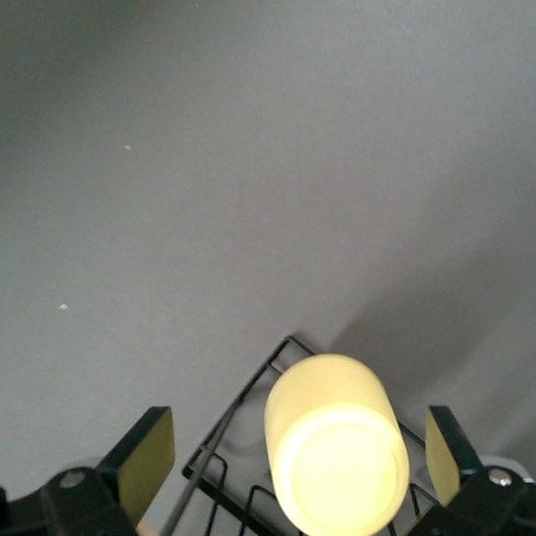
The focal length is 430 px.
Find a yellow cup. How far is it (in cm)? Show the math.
Pixel: (333, 436)
Opposite edges: (269, 457), (401, 435)
Span in the image = √((401 − 269)² + (457 − 435)²) = 134 px
True span ≈ 5.7 cm
Depth = focal length × true span ÷ span in the image = 430 × 5.7 ÷ 134 = 18.3 cm
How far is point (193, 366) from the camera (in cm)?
33.1
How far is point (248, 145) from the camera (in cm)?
32.7
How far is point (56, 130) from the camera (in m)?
0.326
